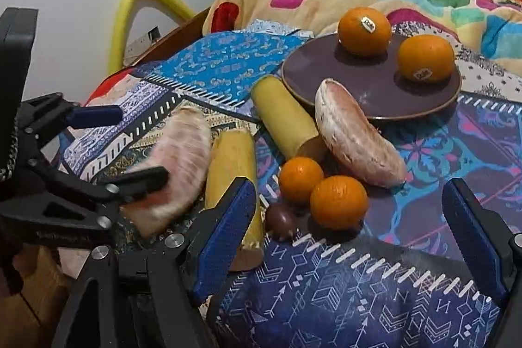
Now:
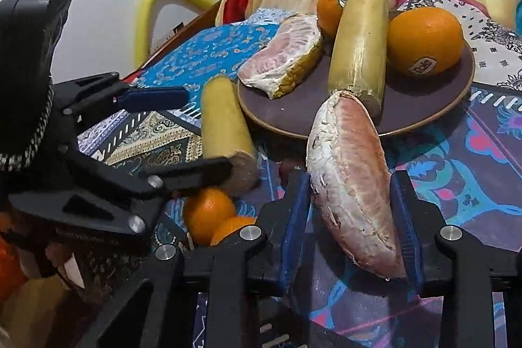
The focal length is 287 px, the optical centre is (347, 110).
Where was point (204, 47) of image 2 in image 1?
[221, 48]
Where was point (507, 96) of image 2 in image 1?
[482, 99]
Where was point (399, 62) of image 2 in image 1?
[405, 70]
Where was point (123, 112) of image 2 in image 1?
[146, 100]
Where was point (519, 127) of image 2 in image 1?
[492, 119]
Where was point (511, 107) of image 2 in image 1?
[486, 106]
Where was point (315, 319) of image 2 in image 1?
[385, 238]
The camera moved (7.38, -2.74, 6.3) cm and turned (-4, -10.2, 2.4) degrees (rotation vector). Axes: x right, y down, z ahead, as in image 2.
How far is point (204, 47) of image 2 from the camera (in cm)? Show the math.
Match in image 1: (221, 48)
Lens distortion: too large to triangulate
Depth by eye ~ 34.6 cm
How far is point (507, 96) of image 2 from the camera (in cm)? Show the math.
Match in image 1: (482, 99)
Lens distortion: too large to triangulate
Depth by eye ~ 19.5 cm
